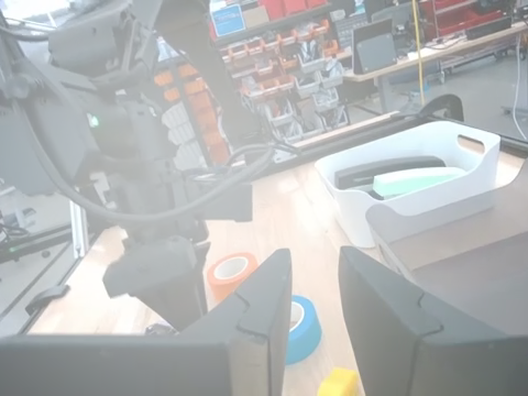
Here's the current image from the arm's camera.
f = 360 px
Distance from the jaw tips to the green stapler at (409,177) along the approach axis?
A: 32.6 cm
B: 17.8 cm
A
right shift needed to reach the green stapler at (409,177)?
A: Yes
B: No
A
